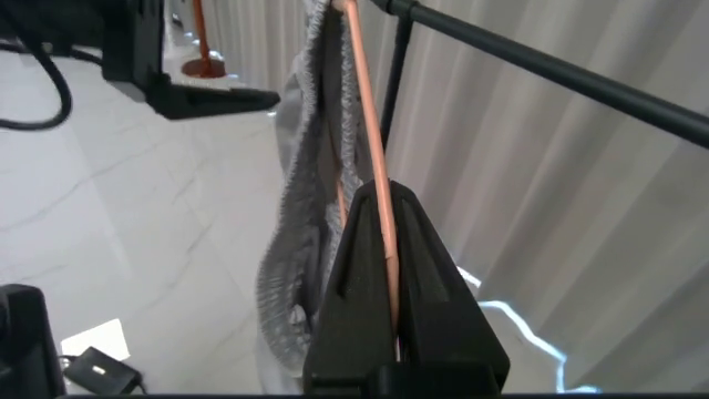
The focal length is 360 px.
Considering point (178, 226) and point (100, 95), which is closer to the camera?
point (178, 226)

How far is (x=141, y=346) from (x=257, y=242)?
22.82 inches

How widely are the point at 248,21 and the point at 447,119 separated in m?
1.670

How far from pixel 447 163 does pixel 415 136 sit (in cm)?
19.7

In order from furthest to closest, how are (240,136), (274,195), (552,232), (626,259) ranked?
(240,136) > (274,195) > (552,232) > (626,259)

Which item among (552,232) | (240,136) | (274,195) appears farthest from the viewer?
(240,136)

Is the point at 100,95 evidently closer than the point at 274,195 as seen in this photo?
No

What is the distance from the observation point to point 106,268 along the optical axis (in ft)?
4.518

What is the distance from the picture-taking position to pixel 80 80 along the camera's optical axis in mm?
2472

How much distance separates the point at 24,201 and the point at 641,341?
240.4 cm

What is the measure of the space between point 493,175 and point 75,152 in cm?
207.8

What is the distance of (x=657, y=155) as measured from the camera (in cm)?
87.8

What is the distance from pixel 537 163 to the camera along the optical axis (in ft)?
3.819

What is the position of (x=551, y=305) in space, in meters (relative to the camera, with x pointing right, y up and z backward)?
(0.723, -0.390, -1.277)

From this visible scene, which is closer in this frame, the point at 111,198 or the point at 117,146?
the point at 111,198

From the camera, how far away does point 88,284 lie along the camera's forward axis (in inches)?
51.92

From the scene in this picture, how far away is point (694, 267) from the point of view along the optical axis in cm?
86.3

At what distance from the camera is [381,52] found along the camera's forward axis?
60.30 inches

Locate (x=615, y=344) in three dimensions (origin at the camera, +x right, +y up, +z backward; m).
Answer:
(0.790, -0.439, -1.048)

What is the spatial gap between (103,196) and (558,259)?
1.945 meters

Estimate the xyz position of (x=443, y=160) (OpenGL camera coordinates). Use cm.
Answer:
(37.2, 15.2, -144.1)

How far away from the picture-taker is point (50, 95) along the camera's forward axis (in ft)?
7.322

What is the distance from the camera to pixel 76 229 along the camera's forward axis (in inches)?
58.98
